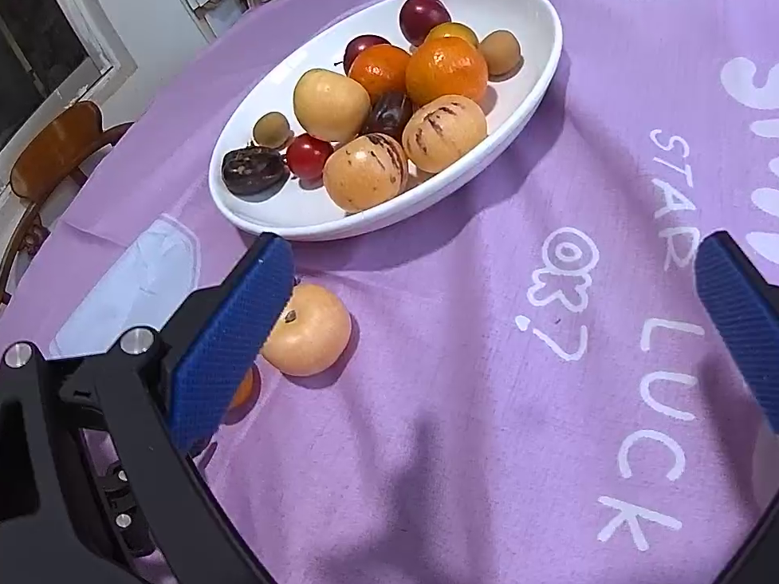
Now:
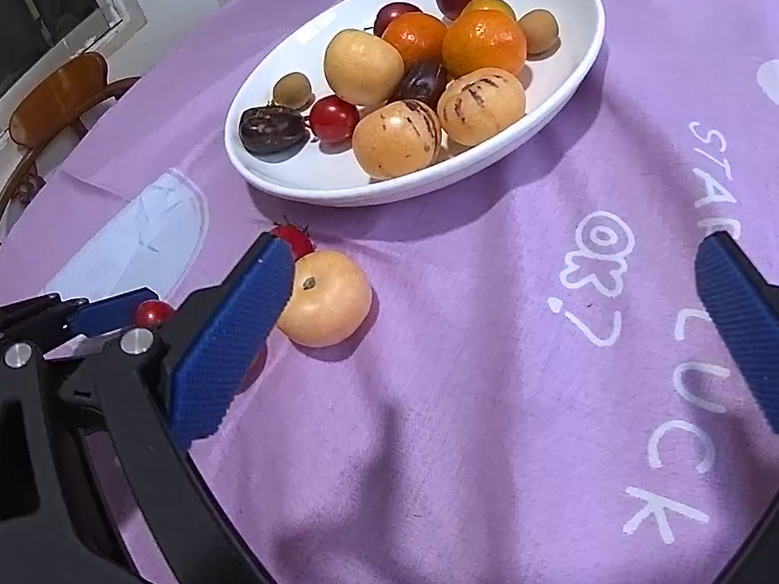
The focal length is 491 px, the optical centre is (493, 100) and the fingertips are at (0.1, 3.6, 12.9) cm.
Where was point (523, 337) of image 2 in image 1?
[492, 357]
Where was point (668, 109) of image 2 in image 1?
[629, 120]
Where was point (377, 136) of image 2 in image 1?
[344, 171]
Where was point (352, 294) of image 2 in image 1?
[331, 325]
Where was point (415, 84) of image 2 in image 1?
[382, 117]
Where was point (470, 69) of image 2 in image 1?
[431, 97]
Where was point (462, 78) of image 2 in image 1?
[424, 107]
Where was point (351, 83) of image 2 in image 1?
[319, 122]
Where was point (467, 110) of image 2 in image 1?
[428, 139]
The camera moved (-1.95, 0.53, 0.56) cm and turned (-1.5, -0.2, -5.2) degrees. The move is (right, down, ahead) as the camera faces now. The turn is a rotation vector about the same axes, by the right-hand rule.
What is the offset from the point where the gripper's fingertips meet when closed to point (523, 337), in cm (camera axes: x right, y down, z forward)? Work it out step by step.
Same point in image 1: (492, 357)
Lens distortion: too large to triangulate
Depth ≈ 17.1 cm
Right of the camera ≈ 1.2 cm
Down from the camera ≈ 9.0 cm
From the fingertips = (right, down, depth) - fingertips = (1.2, 9.0, 17.1) - (0.1, 3.6, 12.9) = (1.1, 5.4, 4.2) cm
Between the fingers? no
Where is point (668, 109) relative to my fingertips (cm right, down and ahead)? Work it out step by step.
Same point in image 1: (629, 120)
Lens distortion: too large to triangulate
Depth ≈ 24.0 cm
Right of the camera ≈ 9.0 cm
Down from the camera ≈ 0.5 cm
From the fingertips = (right, down, depth) - fingertips = (9.0, 0.5, 24.0) - (0.1, 3.6, 12.9) = (8.9, -3.1, 11.1) cm
Between the fingers? no
